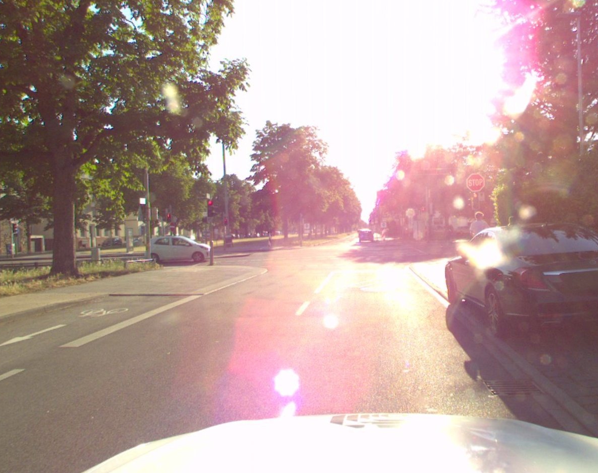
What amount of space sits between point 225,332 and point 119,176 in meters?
14.6

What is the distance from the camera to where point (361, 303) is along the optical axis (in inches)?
373

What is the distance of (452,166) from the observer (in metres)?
46.2

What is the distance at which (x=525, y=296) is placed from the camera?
558 centimetres

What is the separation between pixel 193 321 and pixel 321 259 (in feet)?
56.5

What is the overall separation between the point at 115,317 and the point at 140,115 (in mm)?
8240

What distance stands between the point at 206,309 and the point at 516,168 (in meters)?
18.0

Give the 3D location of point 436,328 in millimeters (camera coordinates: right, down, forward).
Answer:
(2091, 1350, 7078)

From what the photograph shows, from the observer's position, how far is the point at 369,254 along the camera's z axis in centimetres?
2721

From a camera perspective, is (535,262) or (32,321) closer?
(535,262)

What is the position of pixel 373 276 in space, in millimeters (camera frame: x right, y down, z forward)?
(2521, 1272, 15699)

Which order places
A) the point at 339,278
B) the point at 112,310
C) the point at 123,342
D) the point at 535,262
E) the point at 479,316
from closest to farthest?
the point at 535,262
the point at 123,342
the point at 479,316
the point at 112,310
the point at 339,278

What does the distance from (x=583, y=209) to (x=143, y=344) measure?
11.3 metres

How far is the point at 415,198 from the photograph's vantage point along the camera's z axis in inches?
1980

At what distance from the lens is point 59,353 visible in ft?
20.9

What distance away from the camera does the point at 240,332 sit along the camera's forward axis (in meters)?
7.16

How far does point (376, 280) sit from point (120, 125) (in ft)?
30.6

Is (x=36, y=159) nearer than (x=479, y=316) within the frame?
No

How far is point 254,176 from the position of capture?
53.7m

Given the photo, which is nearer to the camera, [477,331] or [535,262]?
[535,262]

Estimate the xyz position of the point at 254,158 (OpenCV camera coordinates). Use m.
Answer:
(-4.59, -8.59, 55.74)

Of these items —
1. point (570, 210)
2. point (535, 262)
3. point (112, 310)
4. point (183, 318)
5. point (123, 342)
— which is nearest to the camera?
point (535, 262)

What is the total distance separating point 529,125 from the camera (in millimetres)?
16834
